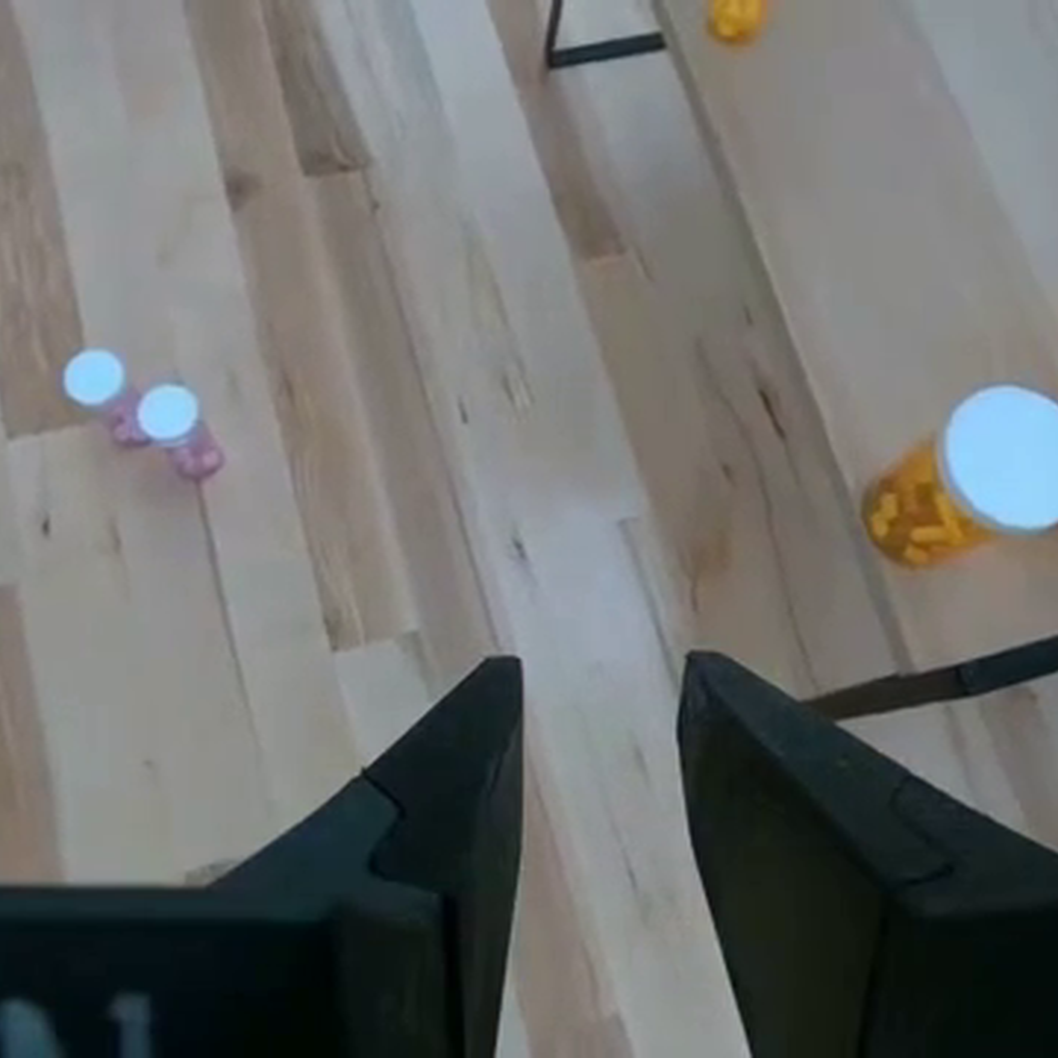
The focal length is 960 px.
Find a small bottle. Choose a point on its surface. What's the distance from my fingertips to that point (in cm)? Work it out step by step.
Where the fingertips would meet: at (605, 692), depth ≈ 10.9 cm
Small bottle: at (988, 483), depth ≈ 27.9 cm
Forward = object depth - fingertip depth = 27.9 - 10.9 = 17.0 cm
Right of the fingertips ≈ 13.0 cm
Down from the fingertips ≈ -3.2 cm
Straight-line distance = √(forward² + right² + down²) = √(17.0² + 13.0² + (-3.2)²) = 21.6 cm
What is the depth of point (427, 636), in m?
0.47
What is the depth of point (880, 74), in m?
0.40
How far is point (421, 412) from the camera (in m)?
0.50
